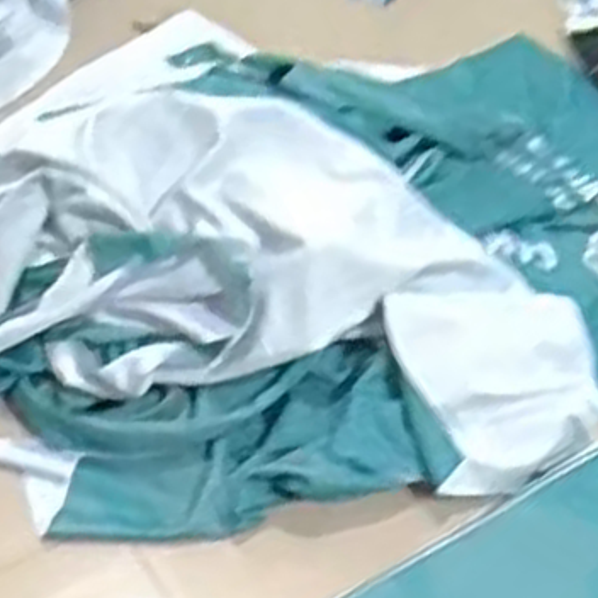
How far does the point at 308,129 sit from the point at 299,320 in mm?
126

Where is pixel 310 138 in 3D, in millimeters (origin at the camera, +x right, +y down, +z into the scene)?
(7, -101, 799)

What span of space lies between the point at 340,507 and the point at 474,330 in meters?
0.145

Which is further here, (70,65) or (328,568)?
(70,65)

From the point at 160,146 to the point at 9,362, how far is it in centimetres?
16.8

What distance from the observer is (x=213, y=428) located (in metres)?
0.749

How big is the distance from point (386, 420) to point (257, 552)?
0.113m

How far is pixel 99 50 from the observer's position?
1.055 metres

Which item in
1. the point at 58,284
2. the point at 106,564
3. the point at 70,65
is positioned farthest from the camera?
the point at 70,65

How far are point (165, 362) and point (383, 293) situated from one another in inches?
5.52

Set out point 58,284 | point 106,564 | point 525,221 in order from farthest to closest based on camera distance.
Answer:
point 525,221 > point 58,284 > point 106,564

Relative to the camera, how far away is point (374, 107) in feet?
2.920

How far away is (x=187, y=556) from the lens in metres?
0.701

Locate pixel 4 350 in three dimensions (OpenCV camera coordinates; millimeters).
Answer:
(-178, 31, 752)

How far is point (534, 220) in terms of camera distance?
2.901 ft

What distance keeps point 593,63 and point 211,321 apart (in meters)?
0.476

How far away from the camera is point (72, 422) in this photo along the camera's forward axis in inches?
29.42

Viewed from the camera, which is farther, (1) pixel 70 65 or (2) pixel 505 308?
(1) pixel 70 65

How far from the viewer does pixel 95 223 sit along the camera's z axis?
78.9 centimetres

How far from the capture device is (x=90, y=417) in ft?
2.457

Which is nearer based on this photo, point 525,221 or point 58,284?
point 58,284

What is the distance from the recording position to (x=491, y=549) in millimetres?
719

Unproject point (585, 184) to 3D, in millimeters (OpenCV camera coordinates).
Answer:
(216, -86, 950)
